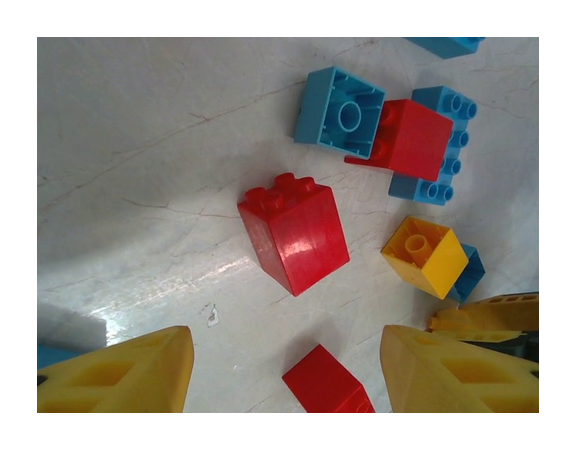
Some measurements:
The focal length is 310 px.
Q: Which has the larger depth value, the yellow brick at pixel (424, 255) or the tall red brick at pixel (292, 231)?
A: yellow brick
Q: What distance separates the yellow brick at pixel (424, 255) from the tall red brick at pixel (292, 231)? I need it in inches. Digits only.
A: 3.9
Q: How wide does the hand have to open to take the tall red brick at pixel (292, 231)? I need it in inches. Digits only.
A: 1.7
